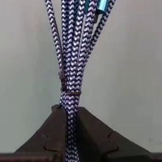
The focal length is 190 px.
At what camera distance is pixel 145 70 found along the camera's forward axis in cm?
21.5

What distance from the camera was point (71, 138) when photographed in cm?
9.3

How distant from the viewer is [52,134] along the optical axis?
0.229 ft

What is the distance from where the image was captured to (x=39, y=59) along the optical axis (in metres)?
0.170

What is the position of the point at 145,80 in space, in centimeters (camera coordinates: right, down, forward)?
(6.8, -0.1, 21.5)

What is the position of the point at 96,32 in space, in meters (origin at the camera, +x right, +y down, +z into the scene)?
(0.007, -0.024, 0.096)

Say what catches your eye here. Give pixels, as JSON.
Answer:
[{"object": "teal-green USB-C cable", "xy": [68, 40]}]

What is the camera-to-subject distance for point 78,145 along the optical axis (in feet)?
0.290

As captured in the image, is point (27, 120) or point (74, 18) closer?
point (74, 18)

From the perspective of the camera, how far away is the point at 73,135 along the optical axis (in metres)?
0.093

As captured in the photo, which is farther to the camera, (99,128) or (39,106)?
(39,106)

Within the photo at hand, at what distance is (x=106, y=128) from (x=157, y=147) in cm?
17.1

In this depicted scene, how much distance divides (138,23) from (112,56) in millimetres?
49

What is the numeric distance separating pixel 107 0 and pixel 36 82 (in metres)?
0.103

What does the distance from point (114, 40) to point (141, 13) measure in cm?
4.5

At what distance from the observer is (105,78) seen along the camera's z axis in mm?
196

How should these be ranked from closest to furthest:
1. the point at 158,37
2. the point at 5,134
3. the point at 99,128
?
the point at 99,128
the point at 5,134
the point at 158,37

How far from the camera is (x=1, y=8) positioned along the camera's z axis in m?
0.156
